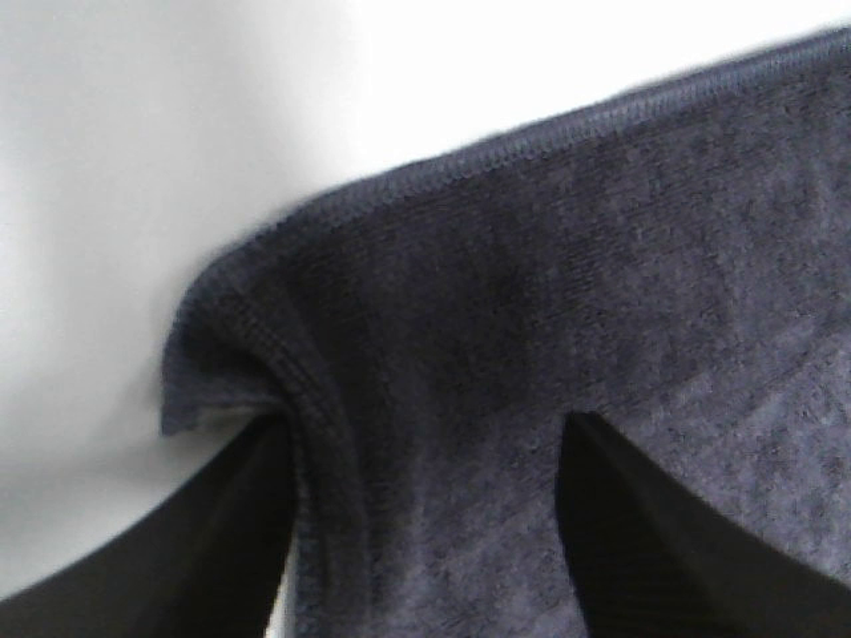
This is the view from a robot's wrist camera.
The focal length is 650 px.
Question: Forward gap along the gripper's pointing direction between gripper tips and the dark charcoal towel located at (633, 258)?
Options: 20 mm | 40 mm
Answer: 40 mm

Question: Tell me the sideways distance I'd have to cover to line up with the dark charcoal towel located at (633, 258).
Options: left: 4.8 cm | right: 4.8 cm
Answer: right: 4.8 cm

